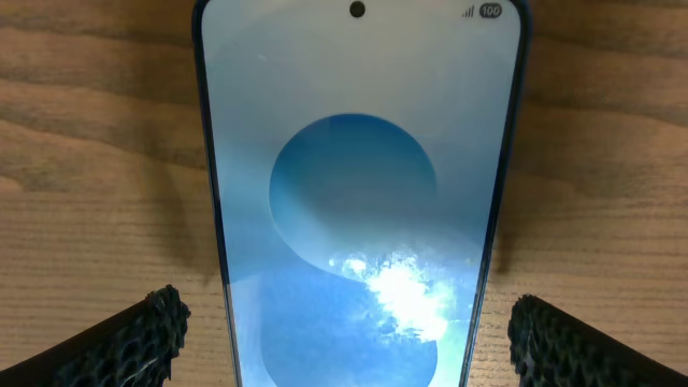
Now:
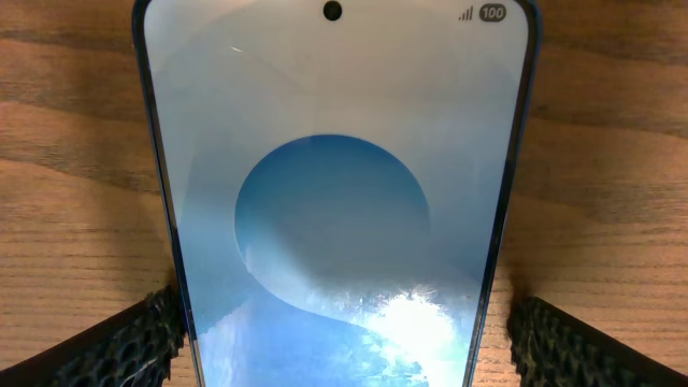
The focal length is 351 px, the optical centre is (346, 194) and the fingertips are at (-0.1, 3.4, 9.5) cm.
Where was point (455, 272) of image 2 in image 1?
[458, 237]
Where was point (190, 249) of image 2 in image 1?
[230, 219]
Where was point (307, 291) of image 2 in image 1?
[329, 254]
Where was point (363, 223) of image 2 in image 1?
[380, 191]
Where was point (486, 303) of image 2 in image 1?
[487, 268]
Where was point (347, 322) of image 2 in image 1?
[364, 283]
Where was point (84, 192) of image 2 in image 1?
[139, 167]
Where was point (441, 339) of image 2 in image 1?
[446, 300]
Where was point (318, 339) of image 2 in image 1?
[337, 299]
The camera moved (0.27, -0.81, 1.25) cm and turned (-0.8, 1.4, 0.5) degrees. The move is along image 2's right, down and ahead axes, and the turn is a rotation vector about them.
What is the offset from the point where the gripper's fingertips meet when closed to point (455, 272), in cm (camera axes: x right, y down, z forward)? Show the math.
Match in image 1: (458, 237)
Lens distortion: small
Corrected for the turn = (458, 237) rotated by (0.8, -1.4, -0.5) degrees = (449, 231)
Disparity in y = 231 - 272 = -41 px
Pixels from centre = 231 - 194 = 37 px
Depth = (focal length * move down - pixels from centre * move ahead) / disparity = (351 * (-0.81) - 37 * 1.25) / (-41) = (-284.31 - 46.25) / (-41) = -330.56 / (-41) = 8.1 cm
Right of the camera = (x - centre x) * depth / focal length = (455 - 346) * 8.1 / 351 = 2.5 cm
Down from the camera = (y - centre y) * depth / focal length = (272 - 194) * 8.1 / 351 = 1.8 cm
From the fingertips = (right, down, depth) - fingertips = (2.5, 1.8, 8.1) - (-0.1, 3.4, 9.5) = (2.6, -1.6, -1.4) cm
Between the fingers? no
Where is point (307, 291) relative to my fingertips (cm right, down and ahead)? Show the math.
Match in image 1: (329, 254)
Lens distortion: small
Corrected for the turn = (329, 254) rotated by (0.8, -1.4, -0.5) degrees = (321, 249)
Disparity in y = 249 - 291 = -42 px
Pixels from centre = 249 - 194 = 55 px
Depth = (focal length * move down - pixels from centre * move ahead) / disparity = (351 * (-0.81) - 55 * 1.25) / (-42) = (-284.31 - 68.75) / (-42) = -353.06 / (-42) = 8.4 cm
Right of the camera = (x - centre x) * depth / focal length = (307 - 346) * 8.4 / 351 = -0.9 cm
Down from the camera = (y - centre y) * depth / focal length = (291 - 194) * 8.4 / 351 = 2.3 cm
From the fingertips = (right, down, depth) - fingertips = (-0.9, 2.3, 8.4) - (-0.1, 3.4, 9.5) = (-0.8, -1.1, -1.1) cm
Between the fingers? maybe
